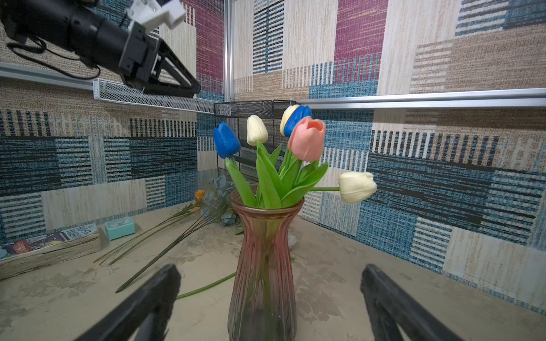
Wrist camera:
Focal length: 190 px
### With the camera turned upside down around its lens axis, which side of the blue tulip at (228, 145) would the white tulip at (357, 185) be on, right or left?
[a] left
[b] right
a

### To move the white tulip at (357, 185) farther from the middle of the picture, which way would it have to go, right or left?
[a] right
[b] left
a

